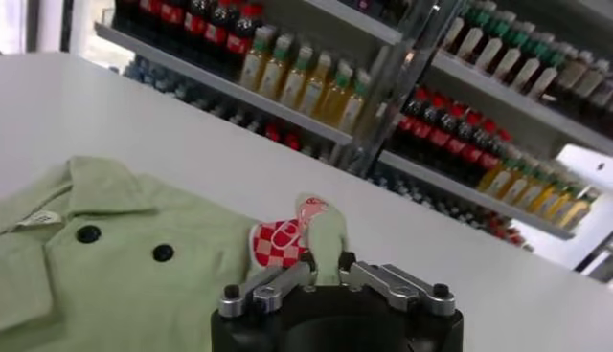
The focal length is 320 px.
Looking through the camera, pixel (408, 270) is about 39.4 cm away.
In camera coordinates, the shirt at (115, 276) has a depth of 22.6 cm.
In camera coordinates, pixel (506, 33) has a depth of 100.8 cm.
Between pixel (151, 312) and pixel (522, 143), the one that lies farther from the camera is pixel (522, 143).
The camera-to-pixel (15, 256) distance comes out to 20.9 cm.
